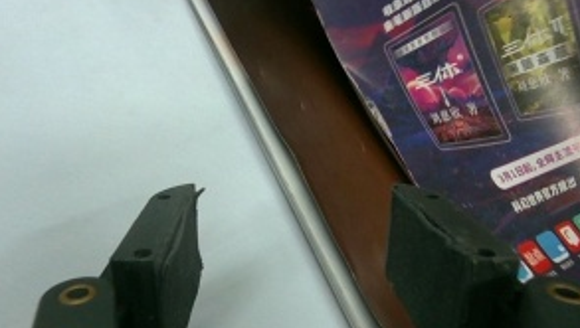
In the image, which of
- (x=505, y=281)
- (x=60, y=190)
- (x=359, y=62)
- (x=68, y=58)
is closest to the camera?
(x=505, y=281)

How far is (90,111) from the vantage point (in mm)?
157

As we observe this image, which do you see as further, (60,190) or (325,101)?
(325,101)

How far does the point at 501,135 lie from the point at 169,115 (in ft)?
0.429

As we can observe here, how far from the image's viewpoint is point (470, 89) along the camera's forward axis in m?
0.176

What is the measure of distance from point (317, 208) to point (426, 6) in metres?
0.092

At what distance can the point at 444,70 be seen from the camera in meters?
0.179

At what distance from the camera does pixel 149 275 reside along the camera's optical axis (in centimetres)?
6.8

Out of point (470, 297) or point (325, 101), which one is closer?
point (470, 297)

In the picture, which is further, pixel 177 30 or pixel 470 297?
pixel 177 30

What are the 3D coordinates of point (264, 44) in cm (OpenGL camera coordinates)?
(-1.3, 5.8, -21.2)

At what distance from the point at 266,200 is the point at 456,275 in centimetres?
9.6

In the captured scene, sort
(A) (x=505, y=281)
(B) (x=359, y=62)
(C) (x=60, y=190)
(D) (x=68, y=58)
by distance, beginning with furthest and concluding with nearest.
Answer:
(B) (x=359, y=62) → (D) (x=68, y=58) → (C) (x=60, y=190) → (A) (x=505, y=281)

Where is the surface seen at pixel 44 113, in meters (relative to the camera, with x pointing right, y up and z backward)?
(-0.088, 0.018, -0.149)

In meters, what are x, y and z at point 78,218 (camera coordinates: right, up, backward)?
(-0.067, -0.017, -0.131)

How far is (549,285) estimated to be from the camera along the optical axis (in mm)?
71

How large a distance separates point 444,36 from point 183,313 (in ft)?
0.486

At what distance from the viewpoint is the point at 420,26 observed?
0.592 ft

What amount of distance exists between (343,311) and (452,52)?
10.9cm

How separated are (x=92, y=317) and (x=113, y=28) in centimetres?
16.1

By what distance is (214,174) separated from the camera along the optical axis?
161 millimetres

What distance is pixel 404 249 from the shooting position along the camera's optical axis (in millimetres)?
94

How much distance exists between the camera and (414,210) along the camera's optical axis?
9.0 cm
